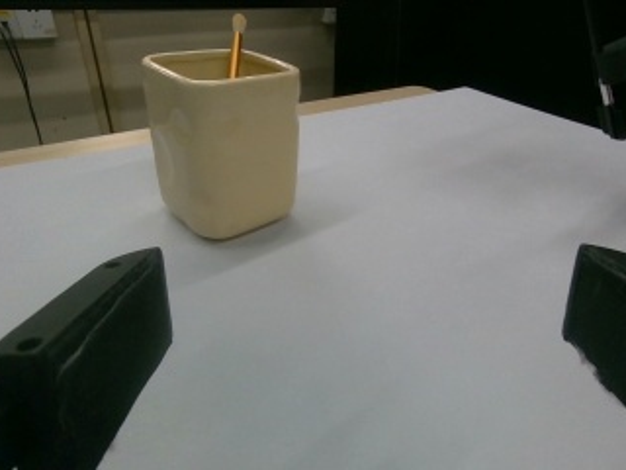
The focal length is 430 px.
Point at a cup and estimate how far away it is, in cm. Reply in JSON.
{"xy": [223, 141], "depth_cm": 25.2}
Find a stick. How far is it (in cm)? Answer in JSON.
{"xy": [235, 44], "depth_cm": 30.5}
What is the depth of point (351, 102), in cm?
65.9
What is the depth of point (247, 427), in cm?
18.4
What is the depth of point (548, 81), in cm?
105.8
